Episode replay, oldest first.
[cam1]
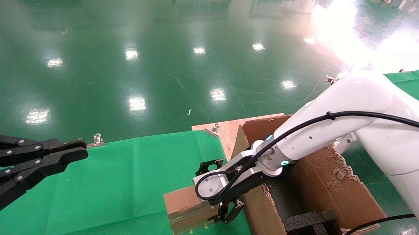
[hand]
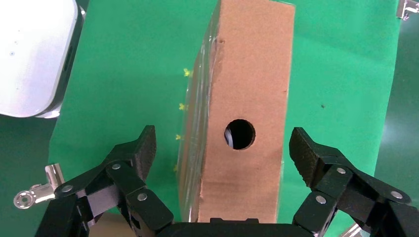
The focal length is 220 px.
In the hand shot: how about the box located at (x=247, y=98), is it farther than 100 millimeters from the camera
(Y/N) Y
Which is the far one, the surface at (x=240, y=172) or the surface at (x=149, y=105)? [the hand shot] the surface at (x=149, y=105)
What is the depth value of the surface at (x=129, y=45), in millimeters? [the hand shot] about 330 millimeters
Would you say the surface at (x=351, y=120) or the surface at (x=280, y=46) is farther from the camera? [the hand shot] the surface at (x=351, y=120)
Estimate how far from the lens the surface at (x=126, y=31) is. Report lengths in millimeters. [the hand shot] about 330 millimeters
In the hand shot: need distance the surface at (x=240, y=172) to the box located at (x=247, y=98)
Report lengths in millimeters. about 46 millimeters
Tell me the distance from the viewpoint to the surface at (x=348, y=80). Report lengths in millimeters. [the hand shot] about 370 millimeters
